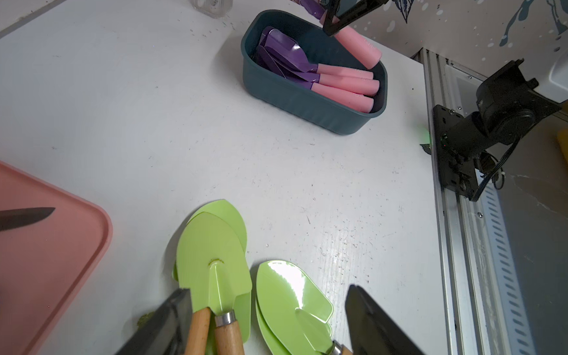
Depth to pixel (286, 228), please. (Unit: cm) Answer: 29.1 cm
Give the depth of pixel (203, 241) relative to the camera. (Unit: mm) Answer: 236 mm
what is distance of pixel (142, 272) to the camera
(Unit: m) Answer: 0.223 m
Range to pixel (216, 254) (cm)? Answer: 23.1 cm
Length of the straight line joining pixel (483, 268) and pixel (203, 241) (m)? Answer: 0.410 m
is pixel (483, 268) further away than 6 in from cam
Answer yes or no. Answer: yes
